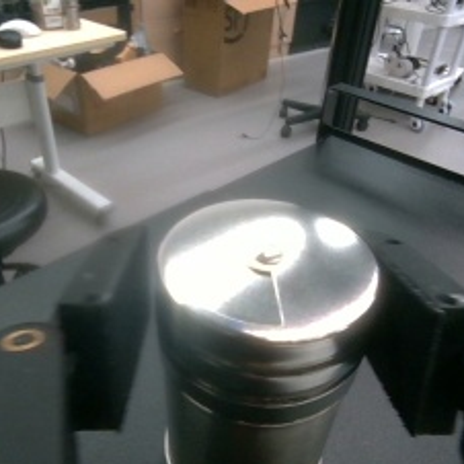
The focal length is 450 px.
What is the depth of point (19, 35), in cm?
111.0
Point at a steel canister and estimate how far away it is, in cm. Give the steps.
Location: (267, 269)
Endpoints: (161, 345), (362, 345)
Size in pixels = 362 - 161 = 201 px
Real size ≈ 3.1 cm
Distance = focal length × real size / size in pixels = 450 × 3.1 / 201 = 6.9 cm
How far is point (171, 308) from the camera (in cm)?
6.6
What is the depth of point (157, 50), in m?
2.507
